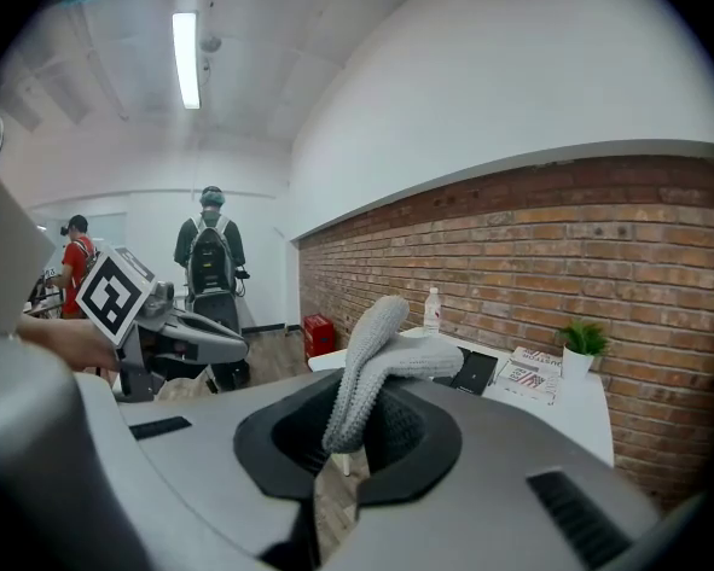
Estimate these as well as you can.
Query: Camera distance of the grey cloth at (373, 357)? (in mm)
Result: Roughly 92 millimeters from the viewpoint.
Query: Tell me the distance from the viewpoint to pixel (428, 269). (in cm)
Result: Roughly 88.3 centimeters from the viewpoint.
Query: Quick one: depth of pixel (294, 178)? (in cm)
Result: That's 242.1 centimeters.
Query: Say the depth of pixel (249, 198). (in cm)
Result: I'd estimate 241.9 centimeters.
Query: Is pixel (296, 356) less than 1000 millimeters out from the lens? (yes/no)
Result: No
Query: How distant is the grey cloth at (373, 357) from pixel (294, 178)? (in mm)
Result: Approximately 3018 millimeters.
